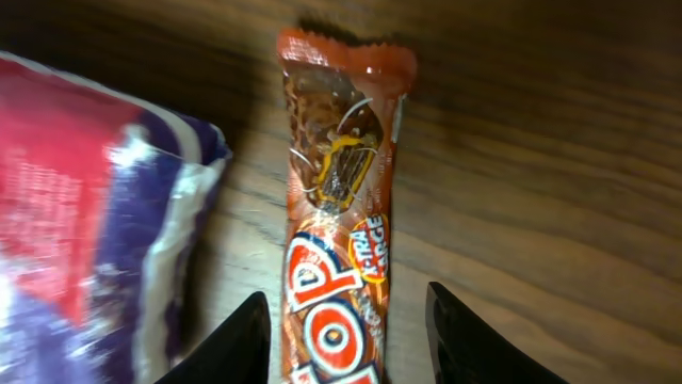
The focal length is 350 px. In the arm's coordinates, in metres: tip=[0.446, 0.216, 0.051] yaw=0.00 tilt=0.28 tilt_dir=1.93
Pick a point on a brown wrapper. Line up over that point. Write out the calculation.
Brown wrapper: pixel (346, 83)
Going straight down, the gripper lands at: (348, 264)
Error right in the picture ≈ -0.001 m
Error up in the picture ≈ 0.067 m
Picture right, in the arm's axes = (cos(yaw), sin(yaw)) = (cos(0.00), sin(0.00)) = (1.000, 0.000)
Picture up, in the arm's axes = (-sin(yaw), cos(yaw)) = (0.000, 1.000)
Move = error right × picture right + error up × picture up = -0.001 × (1.000, 0.000) + 0.067 × (0.000, 1.000) = (-0.001, 0.067) m
Target = tip + move = (0.446, 0.216) + (-0.001, 0.067) = (0.445, 0.283) m
Distance to move = √((-0.001)² + 0.067²) = 0.067 m
Lined up before moving (within 0.02 m)? 0.067 ≥ 0.02, so no
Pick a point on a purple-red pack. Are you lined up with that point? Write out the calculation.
Purple-red pack: pixel (112, 161)
Going straight down, the gripper lands at: (348, 264)
Error right in the picture ≈ -0.061 m
Error up in the picture ≈ 0.042 m
Picture right, in the arm's axes = (cos(yaw), sin(yaw)) = (cos(0.00), sin(0.00)) = (1.000, 0.000)
Picture up, in the arm's axes = (-sin(yaw), cos(yaw)) = (0.000, 1.000)
Move = error right × picture right + error up × picture up = -0.061 × (1.000, 0.000) + 0.042 × (0.000, 1.000) = (-0.061, 0.042) m
Target = tip + move = (0.446, 0.216) + (-0.061, 0.042) = (0.385, 0.258) m
Distance to move = √((-0.061)² + 0.042²) = 0.074 m
Lined up (within 0.02 m)? 0.074 ≥ 0.02, so no
